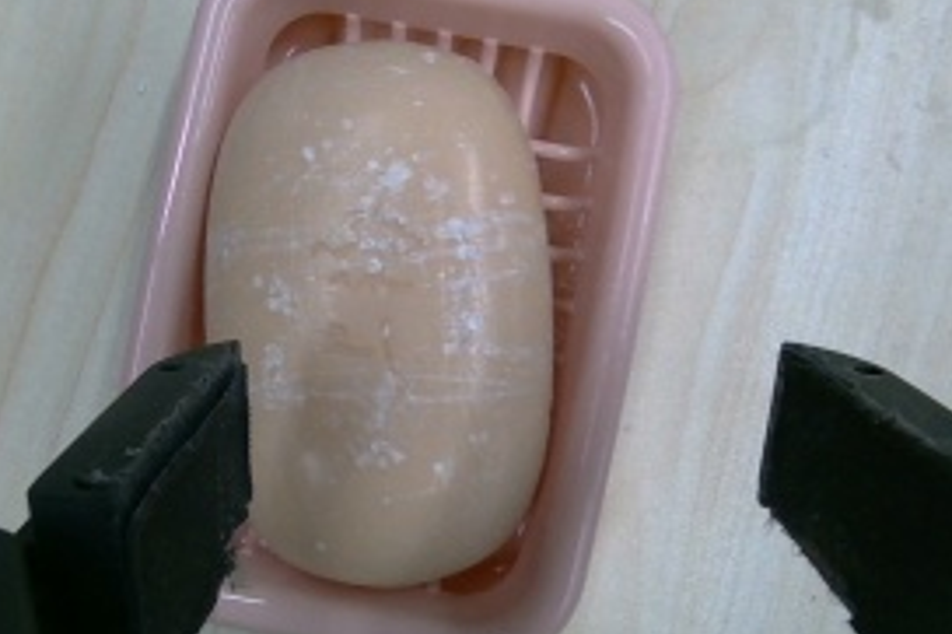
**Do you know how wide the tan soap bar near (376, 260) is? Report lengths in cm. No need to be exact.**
Maybe 6cm.

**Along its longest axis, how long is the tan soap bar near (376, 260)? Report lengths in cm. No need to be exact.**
About 9cm, I think.

